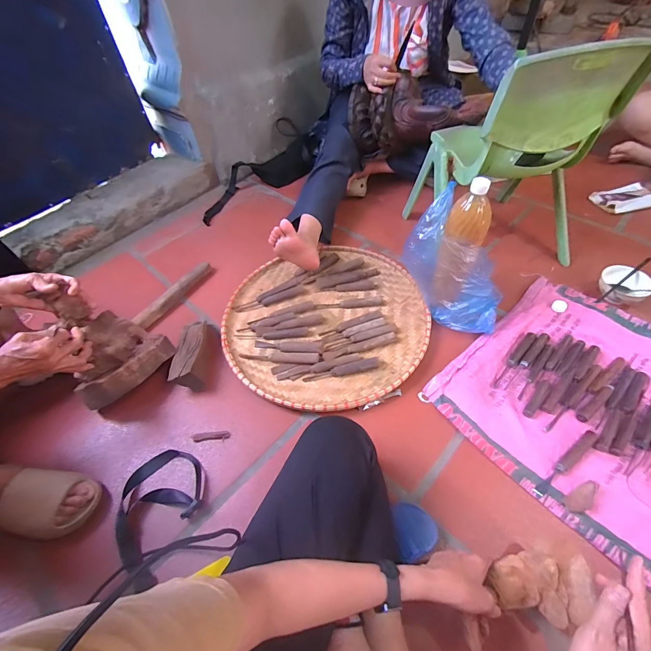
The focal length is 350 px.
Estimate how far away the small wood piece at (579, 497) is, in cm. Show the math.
Edges: (564, 497), (595, 497)
True size ≈ 5.3 cm
Apparent size = 595 - 564 = 31 px
Distance = focal length × true size / apparent size = 350 × 5.3 / 31 = 59.8 cm
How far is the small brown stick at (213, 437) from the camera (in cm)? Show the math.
Edges: (191, 438), (230, 434)
True size ≈ 7.9 cm
Apparent size = √((230 - 191)² + (438 - 434)²) = 39 px
Distance = focal length × true size / apparent size = 350 × 7.9 / 39 = 70.9 cm
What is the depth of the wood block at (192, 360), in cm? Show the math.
Edges: (204, 321), (186, 387)
True size ≈ 15.7 cm
Apparent size = √((204 - 186)² + (387 - 321)²) = 68 px
Distance = focal length × true size / apparent size = 350 × 15.7 / 68 = 80.8 cm
